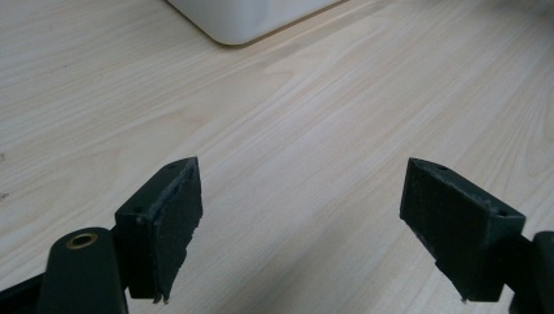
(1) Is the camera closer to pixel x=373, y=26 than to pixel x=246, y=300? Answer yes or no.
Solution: no
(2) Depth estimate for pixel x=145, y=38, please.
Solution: 23.0 cm
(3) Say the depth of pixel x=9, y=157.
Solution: 16.2 cm
